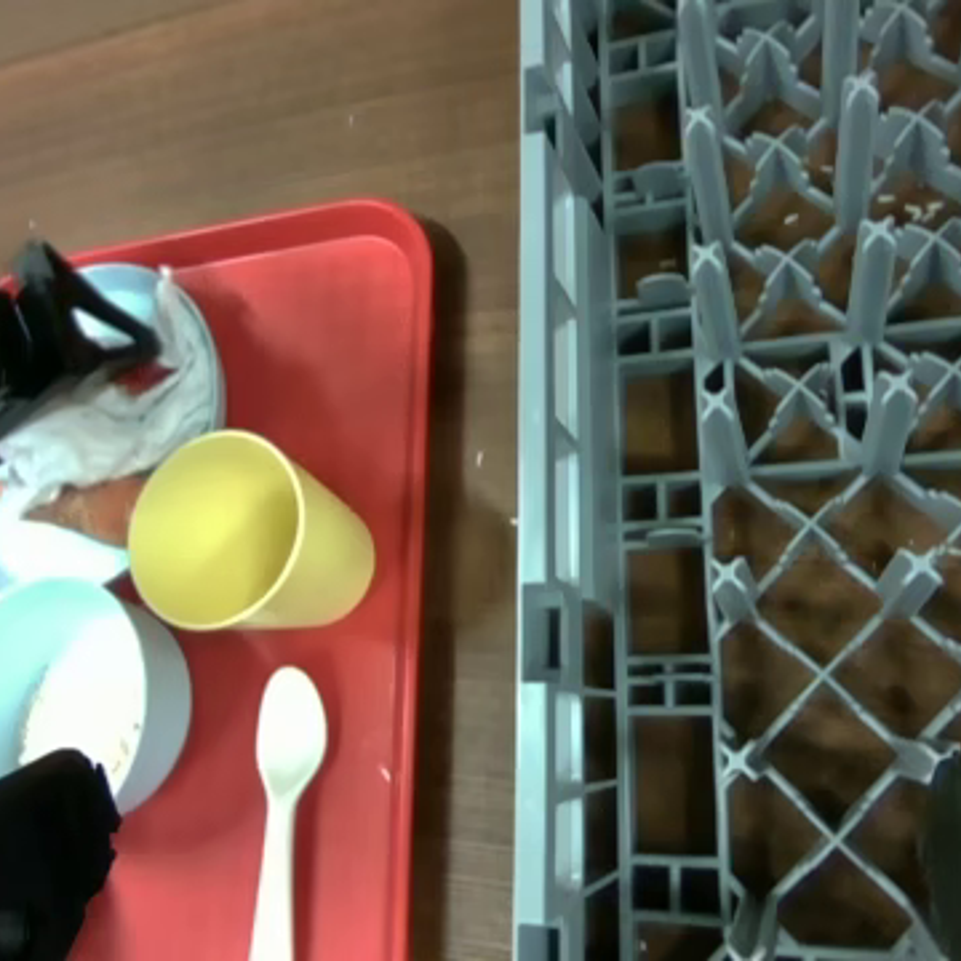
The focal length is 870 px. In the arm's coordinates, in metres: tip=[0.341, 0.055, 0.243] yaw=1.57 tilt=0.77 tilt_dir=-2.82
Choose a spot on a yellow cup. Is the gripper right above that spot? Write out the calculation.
Yellow cup: at (249, 545)
Going straight down, the gripper lands at: (707, 755)
Gap right in the picture ~ -0.185 m
Gap up in the picture ~ 0.083 m
Picture right, in the arm's axes = (cos(yaw), sin(yaw)) = (cos(1.57), sin(1.57)) = (0.001, 1.000)
Picture up, in the arm's axes = (-sin(yaw), cos(yaw)) = (-1.000, 0.001)
Move = gap right * picture right + gap up * picture up = -0.185 * (0.001, 1.000) + 0.083 * (-1.000, 0.001) = (-0.083, -0.185) m
Target = tip + move = (0.341, 0.055) + (-0.083, -0.185) = (0.258, -0.130) m
Distance to move = sqrt((-0.083)**2 + (-0.185)**2) = 0.203 m
Lined up (within 0.02 m)? 0.203 >= 0.02, so no
